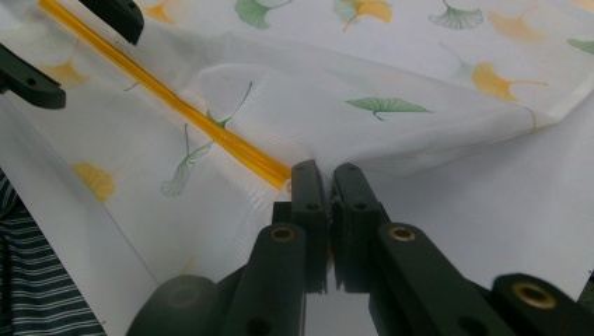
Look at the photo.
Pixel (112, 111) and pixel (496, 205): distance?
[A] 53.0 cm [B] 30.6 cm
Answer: B
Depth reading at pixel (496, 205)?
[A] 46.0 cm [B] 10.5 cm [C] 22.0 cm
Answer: C
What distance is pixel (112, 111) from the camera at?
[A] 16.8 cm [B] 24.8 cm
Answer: B
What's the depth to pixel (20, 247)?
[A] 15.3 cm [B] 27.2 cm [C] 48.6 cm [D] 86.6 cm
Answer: B
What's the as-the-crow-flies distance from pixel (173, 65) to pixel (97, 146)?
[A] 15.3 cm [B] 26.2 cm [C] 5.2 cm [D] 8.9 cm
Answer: D
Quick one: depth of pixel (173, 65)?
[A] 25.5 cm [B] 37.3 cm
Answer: A
